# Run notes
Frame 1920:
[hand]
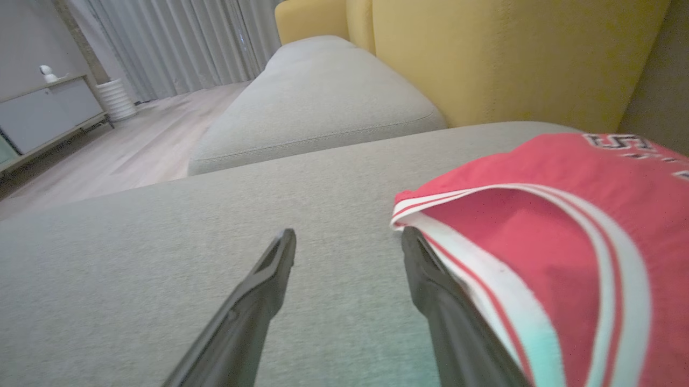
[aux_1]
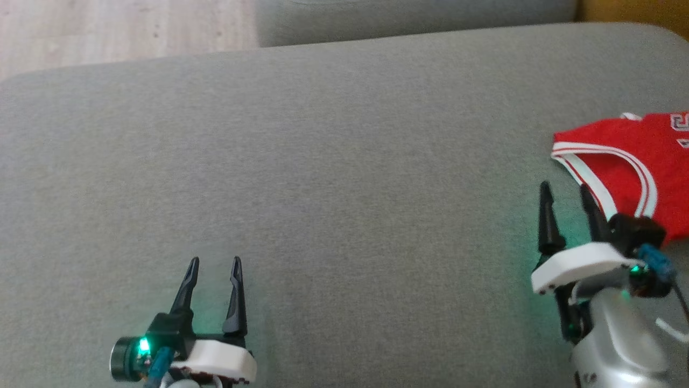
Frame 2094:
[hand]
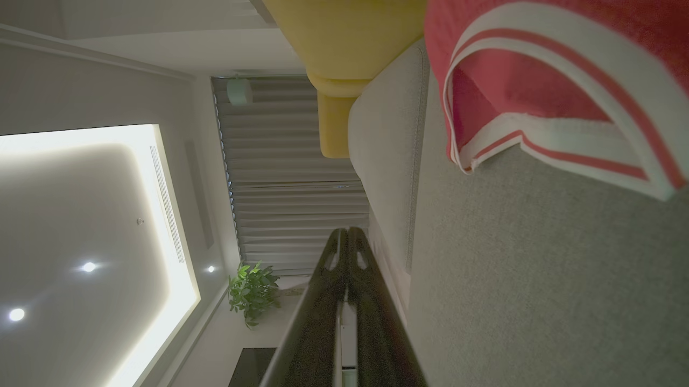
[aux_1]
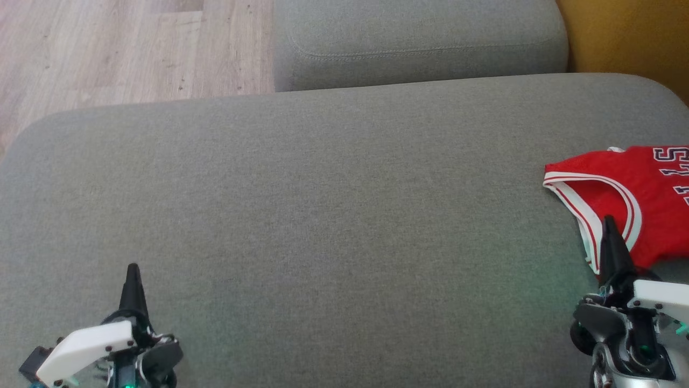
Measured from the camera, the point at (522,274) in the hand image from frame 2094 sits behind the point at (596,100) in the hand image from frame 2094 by 0.080 m.
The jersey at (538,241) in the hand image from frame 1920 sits 0.128 m from the camera.
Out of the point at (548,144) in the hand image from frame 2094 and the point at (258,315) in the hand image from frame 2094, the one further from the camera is the point at (258,315) in the hand image from frame 2094.
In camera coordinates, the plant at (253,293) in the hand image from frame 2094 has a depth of 3.466 m.
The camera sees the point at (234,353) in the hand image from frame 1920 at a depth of 0.061 m.
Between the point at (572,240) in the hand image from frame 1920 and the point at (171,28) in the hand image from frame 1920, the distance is 3.952 m.
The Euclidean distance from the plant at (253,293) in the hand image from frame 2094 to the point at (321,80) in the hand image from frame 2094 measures 2.840 m.
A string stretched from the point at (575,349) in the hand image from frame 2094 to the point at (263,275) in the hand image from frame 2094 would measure 3.626 m.
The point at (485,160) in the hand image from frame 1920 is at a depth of 0.187 m.
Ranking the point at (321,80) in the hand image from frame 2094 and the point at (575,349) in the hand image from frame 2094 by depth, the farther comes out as the point at (321,80) in the hand image from frame 2094.
